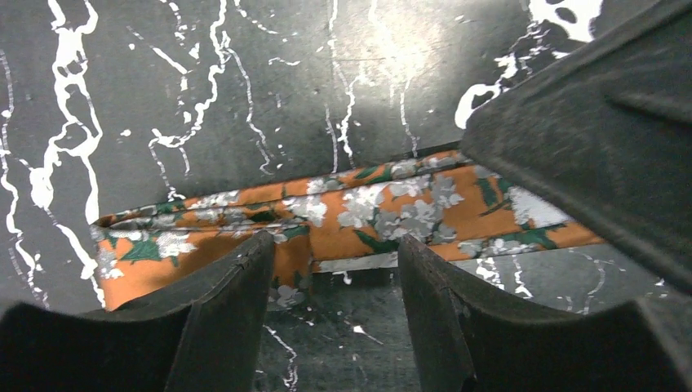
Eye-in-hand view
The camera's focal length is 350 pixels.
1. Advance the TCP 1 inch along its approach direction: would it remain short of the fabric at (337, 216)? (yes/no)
no
